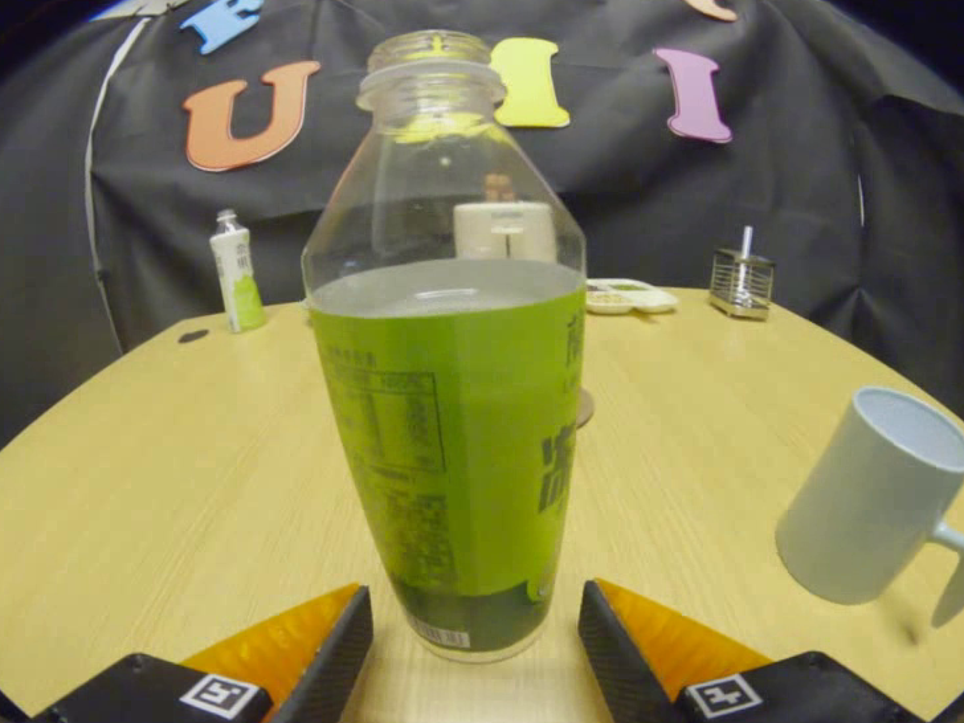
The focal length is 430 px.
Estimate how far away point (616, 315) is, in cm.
50.4
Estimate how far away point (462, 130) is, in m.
0.07
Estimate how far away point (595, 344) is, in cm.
41.9
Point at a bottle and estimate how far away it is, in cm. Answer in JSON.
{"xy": [444, 264], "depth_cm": 6.9}
